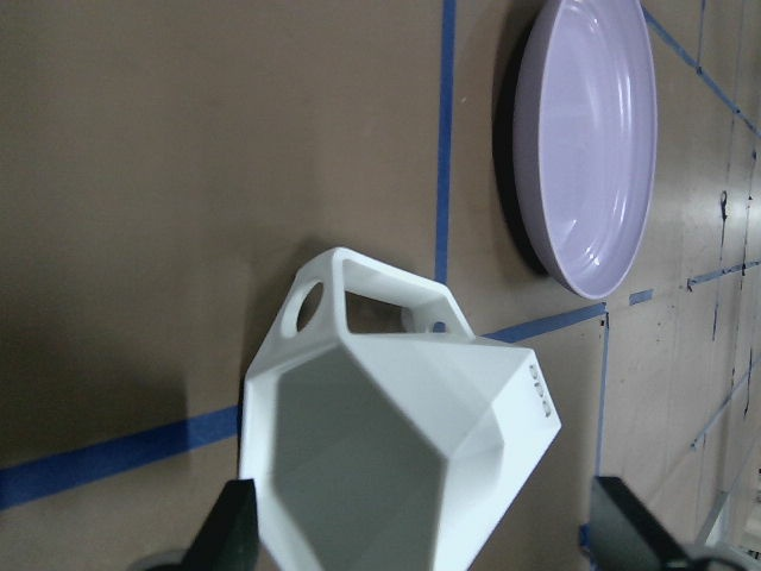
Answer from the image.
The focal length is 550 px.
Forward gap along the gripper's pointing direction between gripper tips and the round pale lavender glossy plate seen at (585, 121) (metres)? 0.219
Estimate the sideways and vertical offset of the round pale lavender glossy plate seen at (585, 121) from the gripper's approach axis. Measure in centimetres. right 12.1 / up 14.5
